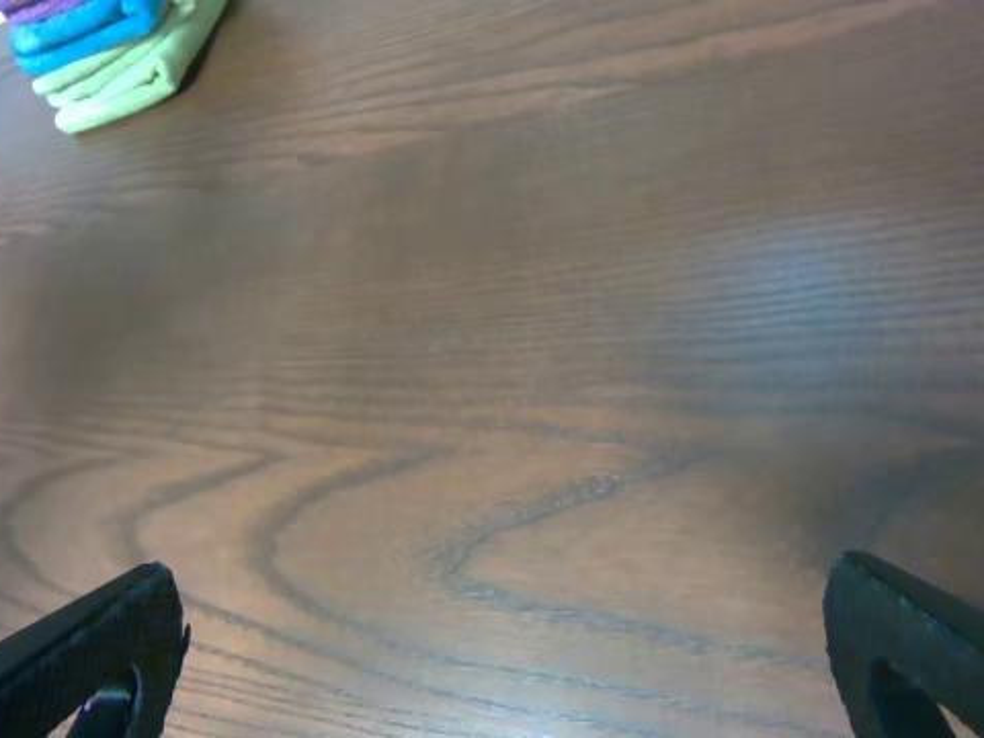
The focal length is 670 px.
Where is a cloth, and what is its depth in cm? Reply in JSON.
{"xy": [121, 80], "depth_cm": 50.7}
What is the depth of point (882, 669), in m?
0.082
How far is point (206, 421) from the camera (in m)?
0.348
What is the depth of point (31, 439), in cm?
40.9
